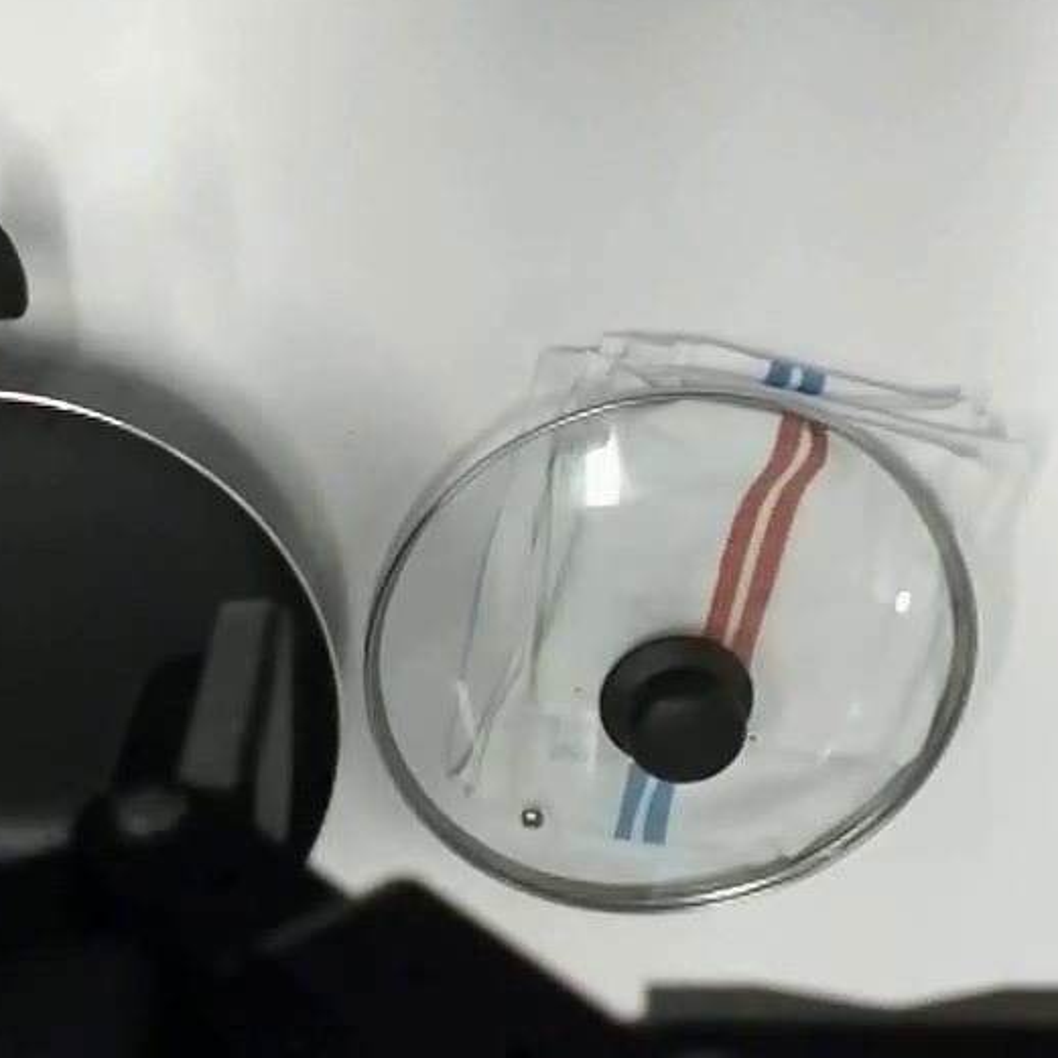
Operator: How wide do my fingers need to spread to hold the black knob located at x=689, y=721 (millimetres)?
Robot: Approx. 60 mm
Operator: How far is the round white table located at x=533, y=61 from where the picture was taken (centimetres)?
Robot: Approx. 55.7 cm
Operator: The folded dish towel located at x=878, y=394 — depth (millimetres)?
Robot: Approx. 608 mm
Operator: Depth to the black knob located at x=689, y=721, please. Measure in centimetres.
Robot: Approx. 58.1 cm
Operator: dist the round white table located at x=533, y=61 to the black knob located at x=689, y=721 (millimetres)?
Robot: Approx. 260 mm
